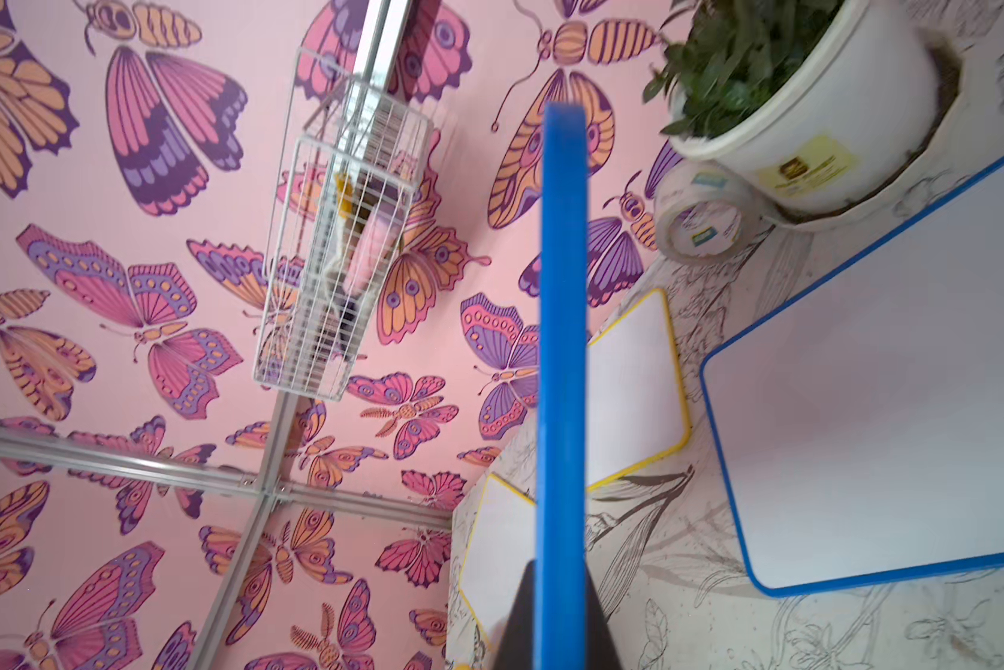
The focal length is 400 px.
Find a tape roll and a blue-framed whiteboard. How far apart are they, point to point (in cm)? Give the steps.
Tape roll: pixel (689, 241), depth ≈ 46.4 cm
Blue-framed whiteboard: pixel (925, 403), depth ≈ 26.5 cm
Difference across the image ≈ 17.4 cm
Depth difference = 46.4 − 26.5 = 19.9 cm
Distance = √(difference across the image² + depth difference²) = √(17.4² + 19.9²) = 26.4 cm
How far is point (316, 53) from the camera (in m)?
0.40
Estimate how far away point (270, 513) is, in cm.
82.1
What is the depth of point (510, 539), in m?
0.68
